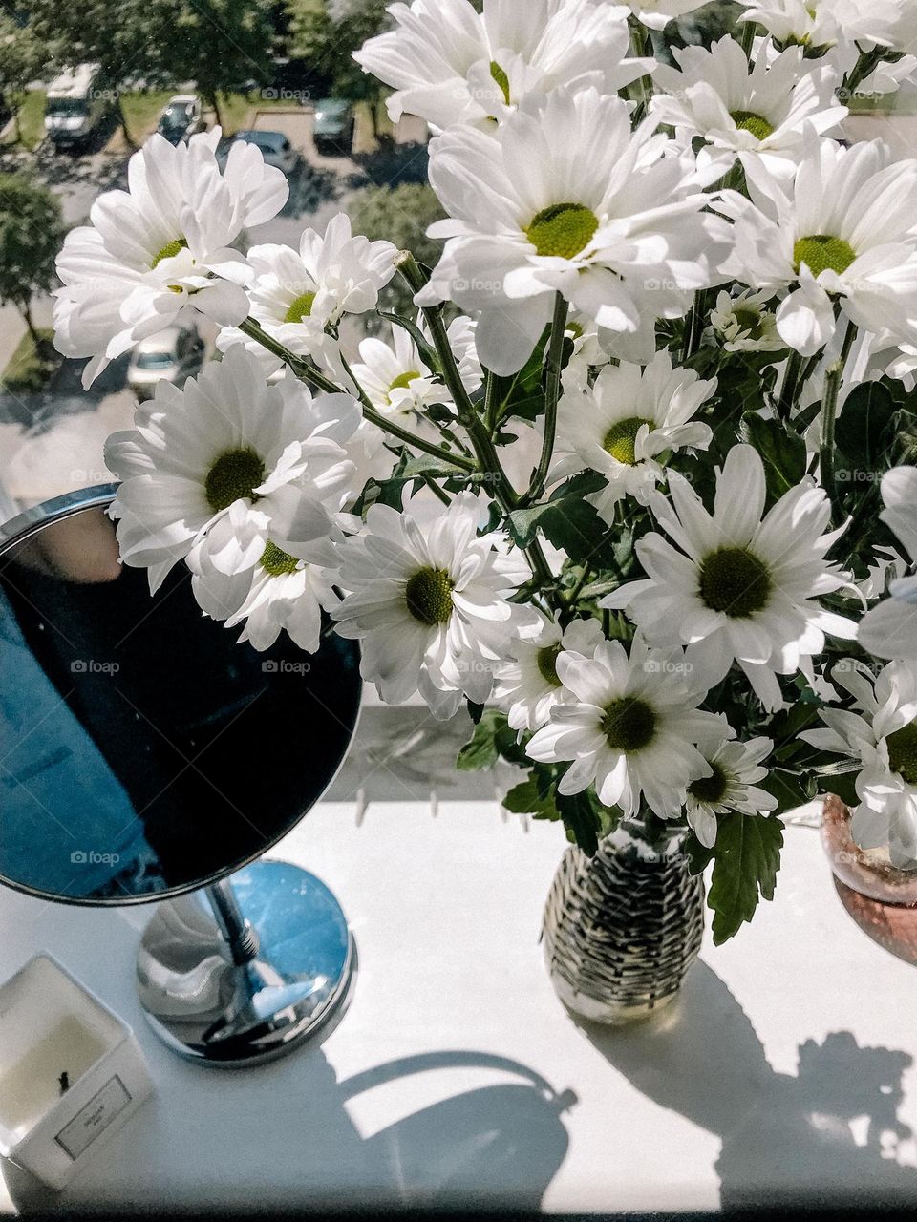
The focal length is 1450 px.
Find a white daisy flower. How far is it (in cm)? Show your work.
Position in the image: (567, 223)
Opposite edges: (431, 231), (719, 219)
Size in pixels = sqrt((719 - 431)**2 + (231 - 219)**2) = 288 px
Real size ~ 7.7 cm
Depth = focal length * real size / size in pixels = 1450 * 7.7 / 288 = 38.8 cm
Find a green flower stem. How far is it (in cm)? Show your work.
Position in the image: (474, 419)
Opposite edges: (400, 253), (551, 598)
Size in pixels = sqrt((551 - 400)**2 + (598 - 253)**2) = 377 px
Real size ~ 11.9 cm
Depth = focal length * real size / size in pixels = 1450 * 11.9 / 377 = 45.8 cm
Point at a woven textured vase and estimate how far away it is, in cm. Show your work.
Position in the image: (623, 929)
Opposite edges: (598, 1021), (642, 843)
Size in pixels = sqrt((642 - 598)**2 + (1021 - 843)**2) = 183 px
Real size ~ 8.3 cm
Depth = focal length * real size / size in pixels = 1450 * 8.3 / 183 = 65.8 cm
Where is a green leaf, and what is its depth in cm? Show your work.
Position in the image: (742, 869)
Opposite edges: (719, 945), (758, 815)
Size in pixels = sqrt((758 - 719)**2 + (945 - 815)**2) = 136 px
Real size ~ 4.8 cm
Depth = focal length * real size / size in pixels = 1450 * 4.8 / 136 = 51.2 cm
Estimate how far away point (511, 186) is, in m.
0.394
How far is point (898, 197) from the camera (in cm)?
41.4
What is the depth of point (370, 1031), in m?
0.733
